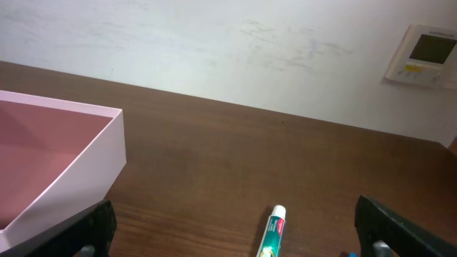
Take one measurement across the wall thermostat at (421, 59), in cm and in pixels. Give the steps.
Real size ≈ 12.9 cm
Opposite edges: (418, 84), (427, 26)
Size in pixels = √((427 - 418)² + (84 - 26)²) = 59 px
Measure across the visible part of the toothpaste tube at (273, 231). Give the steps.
Real size ≈ 2.2 cm
Opposite edges: (264, 230), (283, 233)
Size in pixels = √((283 - 264)² + (233 - 230)²) = 19 px
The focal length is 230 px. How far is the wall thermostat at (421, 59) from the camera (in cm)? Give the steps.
Distance from the camera = focal length · real size / size in pixels = 230 · 12.9 / 59 = 50.3 cm
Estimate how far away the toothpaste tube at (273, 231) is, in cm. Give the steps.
Distance from the camera = focal length · real size / size in pixels = 230 · 2.2 / 19 = 26.6 cm
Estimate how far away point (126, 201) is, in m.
0.30
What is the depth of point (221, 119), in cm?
54.0
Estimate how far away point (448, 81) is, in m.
0.55
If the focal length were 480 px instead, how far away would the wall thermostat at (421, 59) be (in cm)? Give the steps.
Distance from the camera = focal length · real size / size in pixels = 480 · 12.9 / 59 = 104.9 cm
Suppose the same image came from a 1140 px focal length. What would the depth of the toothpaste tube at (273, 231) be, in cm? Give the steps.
Distance from the camera = focal length · real size / size in pixels = 1140 · 2.2 / 19 = 132.0 cm
